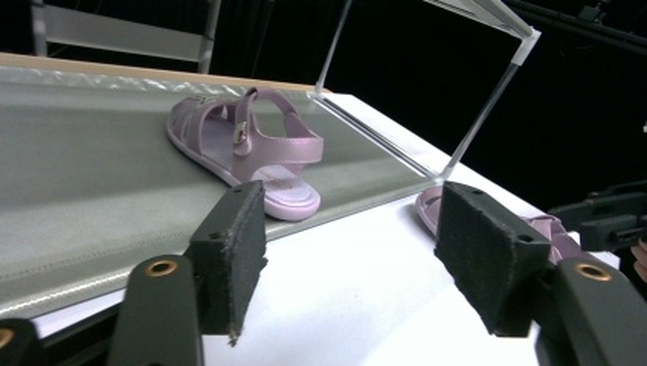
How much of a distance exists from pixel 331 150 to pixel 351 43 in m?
1.325

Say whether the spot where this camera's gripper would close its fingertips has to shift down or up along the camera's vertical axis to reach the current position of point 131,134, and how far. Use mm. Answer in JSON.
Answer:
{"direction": "up", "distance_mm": 49}

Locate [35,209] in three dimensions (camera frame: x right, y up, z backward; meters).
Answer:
(-0.164, -0.015, -0.187)

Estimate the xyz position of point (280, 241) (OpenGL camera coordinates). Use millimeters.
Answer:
(-31, -42, -238)

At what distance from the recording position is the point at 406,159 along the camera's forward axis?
455mm

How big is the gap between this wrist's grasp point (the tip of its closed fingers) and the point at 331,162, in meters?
0.257

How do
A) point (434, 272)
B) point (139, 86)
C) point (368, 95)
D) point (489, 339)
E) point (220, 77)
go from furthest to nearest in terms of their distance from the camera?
point (368, 95)
point (220, 77)
point (139, 86)
point (434, 272)
point (489, 339)

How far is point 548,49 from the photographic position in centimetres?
108.8

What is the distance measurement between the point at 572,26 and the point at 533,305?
1.318 m

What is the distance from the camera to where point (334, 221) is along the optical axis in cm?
28.1

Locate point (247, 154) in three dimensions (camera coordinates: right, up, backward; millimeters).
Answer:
(-53, 20, -234)

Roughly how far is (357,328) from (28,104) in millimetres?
306

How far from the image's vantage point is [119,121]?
291mm

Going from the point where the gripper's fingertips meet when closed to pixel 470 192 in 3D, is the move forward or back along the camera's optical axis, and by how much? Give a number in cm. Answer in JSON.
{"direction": "back", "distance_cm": 2.0}

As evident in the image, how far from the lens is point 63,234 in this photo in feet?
0.589

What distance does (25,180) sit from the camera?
0.660ft

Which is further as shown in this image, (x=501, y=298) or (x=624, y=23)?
(x=624, y=23)

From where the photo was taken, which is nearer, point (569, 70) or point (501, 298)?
point (501, 298)

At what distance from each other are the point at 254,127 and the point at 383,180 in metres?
0.190

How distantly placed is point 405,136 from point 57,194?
459 millimetres

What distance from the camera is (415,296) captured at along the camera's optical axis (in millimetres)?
240

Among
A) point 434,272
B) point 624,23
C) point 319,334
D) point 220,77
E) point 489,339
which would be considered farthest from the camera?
point 624,23

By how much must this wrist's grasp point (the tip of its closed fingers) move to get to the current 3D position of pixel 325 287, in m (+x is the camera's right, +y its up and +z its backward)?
(-0.008, -0.061, -0.104)

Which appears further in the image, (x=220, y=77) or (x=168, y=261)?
(x=220, y=77)

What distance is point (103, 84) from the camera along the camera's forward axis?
33.0 cm

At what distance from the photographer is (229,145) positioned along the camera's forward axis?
302mm

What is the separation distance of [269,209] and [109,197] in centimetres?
10.4
